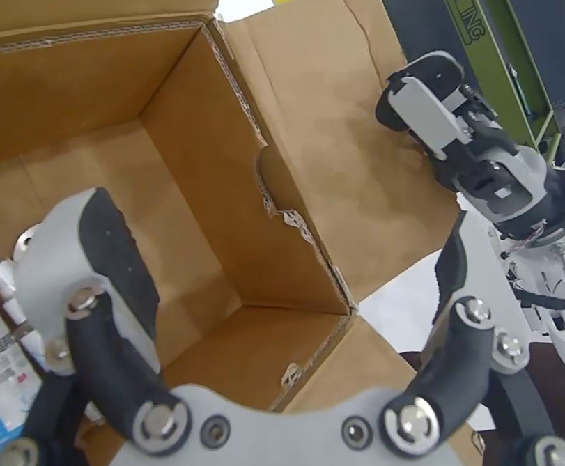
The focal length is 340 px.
How much further away from here is the point at 389,347 than the point at 41,102 (mm)?
=> Close to 51 millimetres.
Which is nearer to us in this shot, the point at 403,231 or the point at 553,37?
=> The point at 403,231 is nearer the lens.
What depth does the camera see the point at 484,195 at (mm)?
=> It's roughly 209 millimetres from the lens.
